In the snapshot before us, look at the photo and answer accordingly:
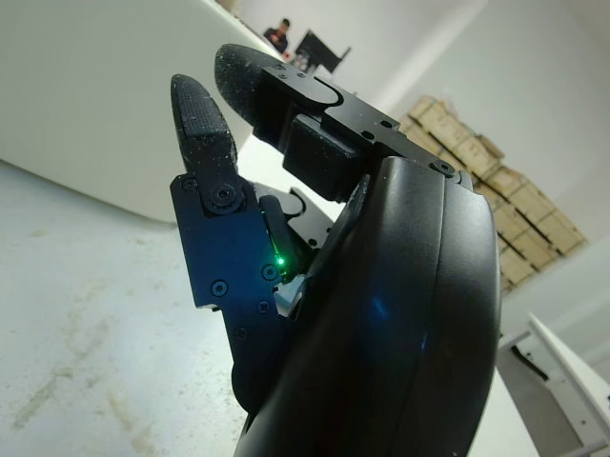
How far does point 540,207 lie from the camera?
8.675ft

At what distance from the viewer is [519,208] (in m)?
2.72

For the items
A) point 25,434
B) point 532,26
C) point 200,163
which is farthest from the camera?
point 532,26

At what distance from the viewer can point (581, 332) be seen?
261.1 centimetres

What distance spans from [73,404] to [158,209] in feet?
0.50

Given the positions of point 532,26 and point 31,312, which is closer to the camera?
point 31,312

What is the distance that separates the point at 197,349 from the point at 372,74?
3710 mm

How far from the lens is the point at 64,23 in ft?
0.54

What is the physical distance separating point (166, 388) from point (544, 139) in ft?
12.32

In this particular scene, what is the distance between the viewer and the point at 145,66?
0.609 ft

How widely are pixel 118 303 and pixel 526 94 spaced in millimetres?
3733

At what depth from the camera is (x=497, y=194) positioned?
2.84m

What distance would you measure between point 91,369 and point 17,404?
1.39 inches

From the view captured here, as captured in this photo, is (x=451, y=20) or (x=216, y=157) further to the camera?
(x=451, y=20)

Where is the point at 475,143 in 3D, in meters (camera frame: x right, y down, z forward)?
(1.769, -0.789, 2.801)

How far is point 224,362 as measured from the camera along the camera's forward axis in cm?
21.7

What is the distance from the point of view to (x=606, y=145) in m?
2.65

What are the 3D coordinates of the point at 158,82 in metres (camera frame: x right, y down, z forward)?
(-0.092, -0.096, 0.193)

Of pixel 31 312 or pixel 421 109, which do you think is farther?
pixel 421 109

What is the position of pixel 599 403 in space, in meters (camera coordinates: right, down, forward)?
(1.149, 0.678, 1.010)

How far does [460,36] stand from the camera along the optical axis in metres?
2.77

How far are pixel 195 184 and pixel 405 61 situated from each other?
379.1 cm

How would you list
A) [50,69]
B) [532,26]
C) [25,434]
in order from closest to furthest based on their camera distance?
[25,434]
[50,69]
[532,26]
